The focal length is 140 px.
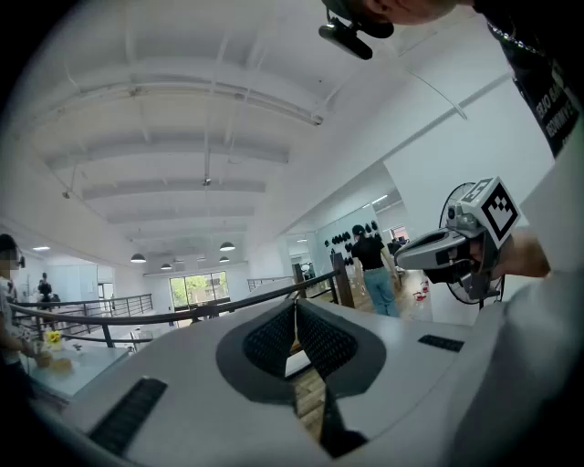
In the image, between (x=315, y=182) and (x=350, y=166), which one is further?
(x=315, y=182)

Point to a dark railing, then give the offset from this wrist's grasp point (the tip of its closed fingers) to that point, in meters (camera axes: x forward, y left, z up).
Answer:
(182,315), offset (0.818, 0.998, -0.684)

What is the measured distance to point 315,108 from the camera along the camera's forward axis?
1.697 meters

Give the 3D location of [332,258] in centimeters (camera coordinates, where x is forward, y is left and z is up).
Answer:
(214.8, -62.4, -41.2)

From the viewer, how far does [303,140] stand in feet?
8.008

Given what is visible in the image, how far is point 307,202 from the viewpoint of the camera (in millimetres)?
2588

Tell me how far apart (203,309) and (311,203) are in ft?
7.319

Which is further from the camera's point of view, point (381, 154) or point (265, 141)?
point (265, 141)

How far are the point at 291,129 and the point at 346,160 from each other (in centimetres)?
135.1

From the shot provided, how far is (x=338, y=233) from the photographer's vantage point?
441.0 cm

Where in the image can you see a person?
(370, 264)

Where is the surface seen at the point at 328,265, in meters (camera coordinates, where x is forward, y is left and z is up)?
(4.837, -1.242, -1.194)

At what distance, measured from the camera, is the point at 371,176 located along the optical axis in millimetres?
1783

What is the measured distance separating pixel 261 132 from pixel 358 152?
1801mm

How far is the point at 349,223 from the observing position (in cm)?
401.1

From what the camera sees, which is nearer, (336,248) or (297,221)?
(297,221)

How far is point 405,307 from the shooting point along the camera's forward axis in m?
1.915

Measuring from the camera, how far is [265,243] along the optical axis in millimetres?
4796

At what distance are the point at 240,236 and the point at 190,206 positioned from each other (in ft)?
9.585
